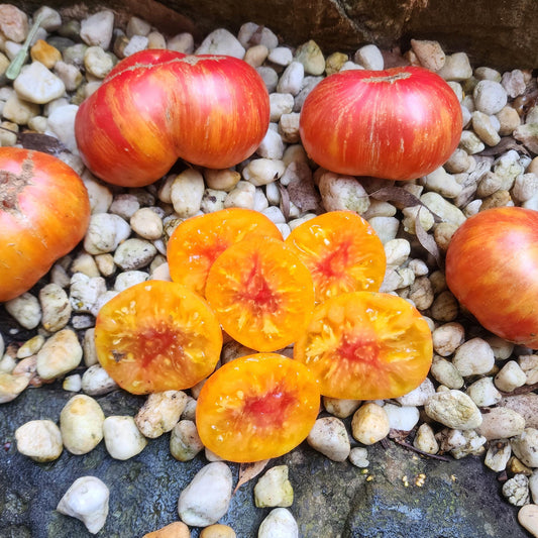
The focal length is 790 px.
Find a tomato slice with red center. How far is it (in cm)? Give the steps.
Pixel: (366, 346)
Opposite edges: (295, 344), (432, 348)
Size in the image = sqrt((432 - 295)**2 + (348 - 344)**2) = 137 px
Real size ~ 8.0 cm
Depth = focal length * real size / size in the image = 790 * 8.0 / 137 = 46.1 cm
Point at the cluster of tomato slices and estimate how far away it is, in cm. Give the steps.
Pixel: (267, 323)
Opposite edges: (98, 338), (422, 317)
Size in the image = sqrt((422 - 98)**2 + (338 - 317)**2) = 325 px
Real size ~ 18.9 cm
Depth = focal length * real size / size in the image = 790 * 18.9 / 325 = 45.9 cm
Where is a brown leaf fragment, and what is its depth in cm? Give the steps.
Pixel: (427, 241)
Opposite edges: (415, 217), (442, 267)
Size in the image = sqrt((442 - 415)**2 + (267 - 217)**2) = 57 px
Real size ~ 3.8 cm
Depth = focal length * real size / size in the image = 790 * 3.8 / 57 = 52.7 cm
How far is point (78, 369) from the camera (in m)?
0.480
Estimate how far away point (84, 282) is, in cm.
49.6
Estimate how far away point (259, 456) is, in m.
0.443
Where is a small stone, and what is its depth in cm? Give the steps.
Pixel: (206, 496)
Opposite edges: (189, 524), (225, 463)
Size in the image = sqrt((225 - 189)**2 + (524 - 463)**2) = 71 px
Real size ~ 3.9 cm
Depth = focal length * real size / size in the image = 790 * 3.9 / 71 = 43.4 cm
